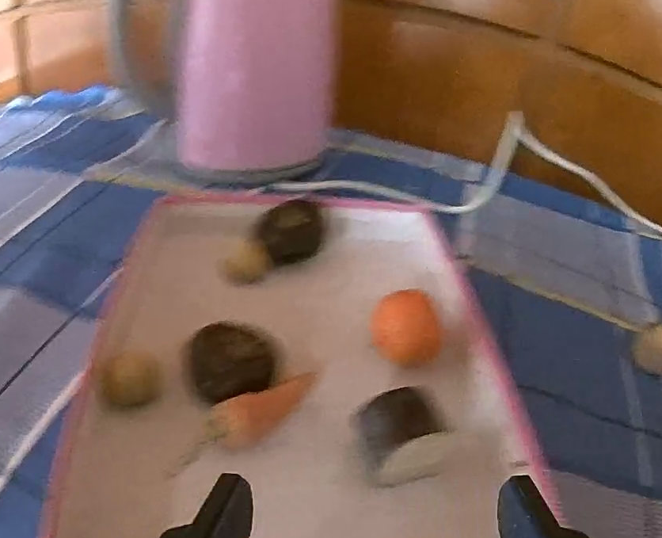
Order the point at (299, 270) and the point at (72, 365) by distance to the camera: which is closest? point at (72, 365)
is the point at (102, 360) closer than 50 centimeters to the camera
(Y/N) Y
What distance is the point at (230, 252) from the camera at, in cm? 29.7
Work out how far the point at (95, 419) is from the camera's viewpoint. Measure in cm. 19.3
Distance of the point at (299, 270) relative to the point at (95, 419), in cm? 16.0
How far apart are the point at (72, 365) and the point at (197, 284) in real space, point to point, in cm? 9.2
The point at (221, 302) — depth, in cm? 28.0
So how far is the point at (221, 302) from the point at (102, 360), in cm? 8.6
